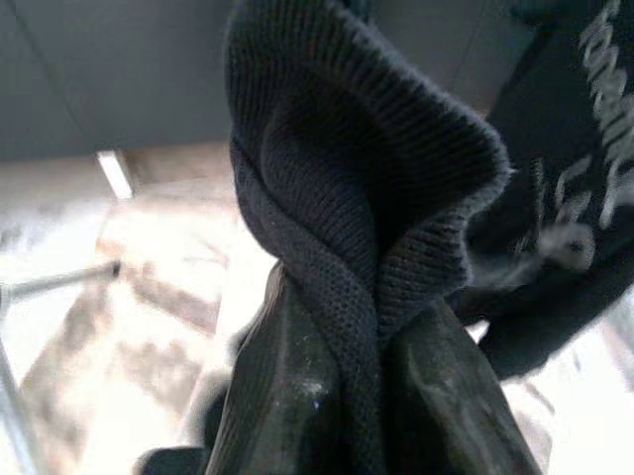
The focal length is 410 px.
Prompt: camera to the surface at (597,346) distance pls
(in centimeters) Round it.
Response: 89 centimeters or so.

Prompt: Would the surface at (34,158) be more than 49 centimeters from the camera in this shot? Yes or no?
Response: Yes.

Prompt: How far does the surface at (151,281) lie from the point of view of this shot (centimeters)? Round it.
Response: 84 centimeters, roughly.

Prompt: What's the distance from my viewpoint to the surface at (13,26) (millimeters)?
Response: That's 555 millimeters.

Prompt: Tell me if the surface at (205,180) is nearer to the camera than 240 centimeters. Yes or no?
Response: Yes.

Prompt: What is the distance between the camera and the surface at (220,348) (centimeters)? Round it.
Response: Somewhere near 77 centimeters.

